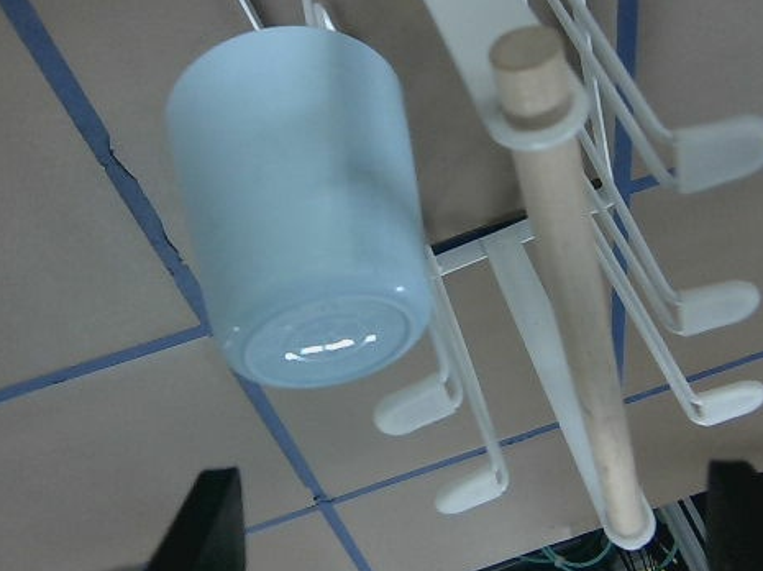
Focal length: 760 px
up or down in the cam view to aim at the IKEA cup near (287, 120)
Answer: Up
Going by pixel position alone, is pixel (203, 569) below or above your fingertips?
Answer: Below
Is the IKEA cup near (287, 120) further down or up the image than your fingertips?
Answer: Up
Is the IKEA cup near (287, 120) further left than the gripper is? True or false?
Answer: True
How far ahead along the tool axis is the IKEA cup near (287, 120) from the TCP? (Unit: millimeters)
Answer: Approx. 38 mm
